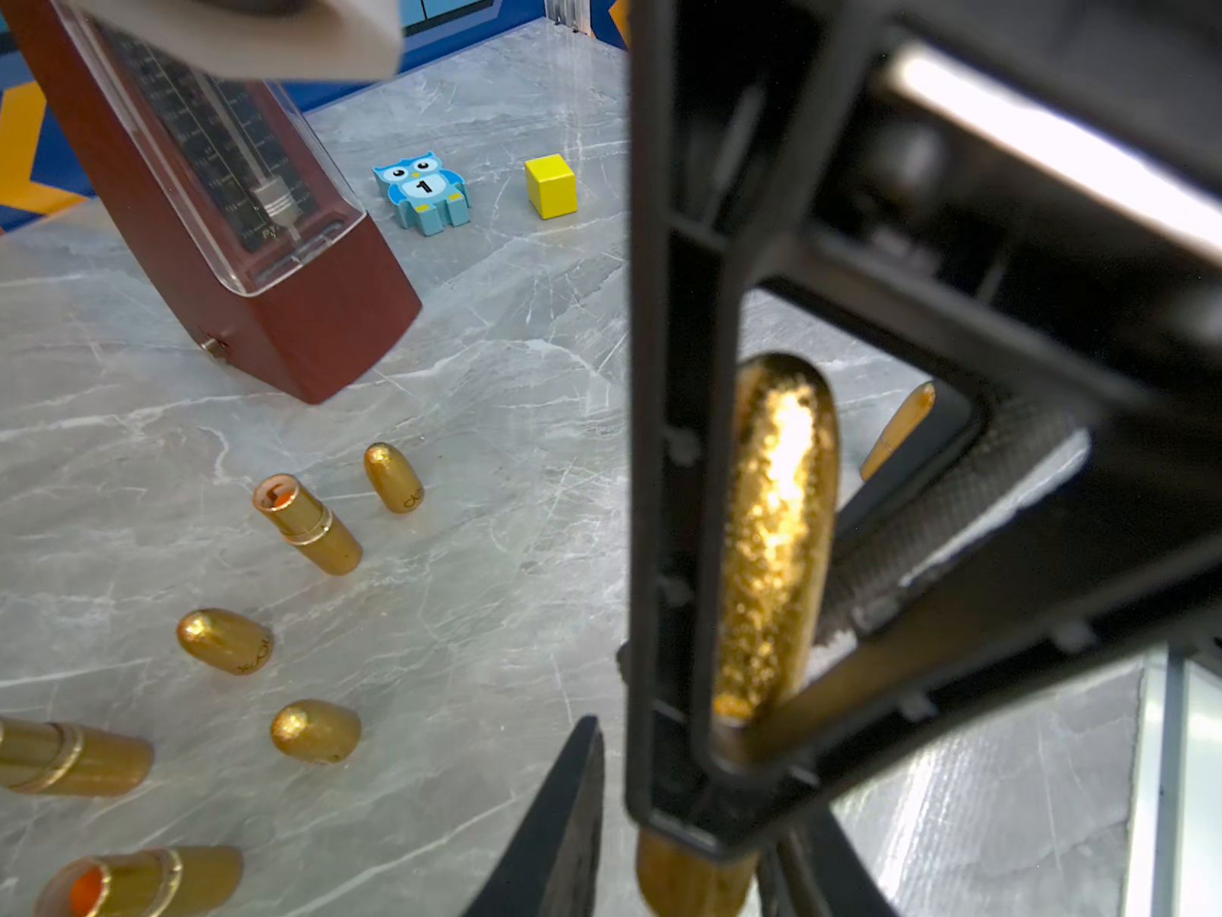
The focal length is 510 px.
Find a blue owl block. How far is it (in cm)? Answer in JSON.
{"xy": [422, 189], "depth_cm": 38.1}
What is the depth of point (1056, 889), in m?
0.208
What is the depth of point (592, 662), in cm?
23.5
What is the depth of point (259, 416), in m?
0.287
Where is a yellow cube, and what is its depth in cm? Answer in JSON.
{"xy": [550, 176], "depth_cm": 38.5}
